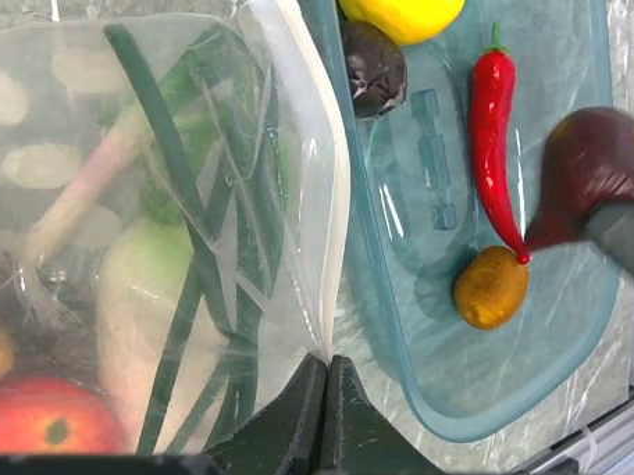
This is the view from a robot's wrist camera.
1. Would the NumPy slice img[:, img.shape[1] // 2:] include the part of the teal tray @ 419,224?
yes
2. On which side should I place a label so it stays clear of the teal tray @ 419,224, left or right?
left
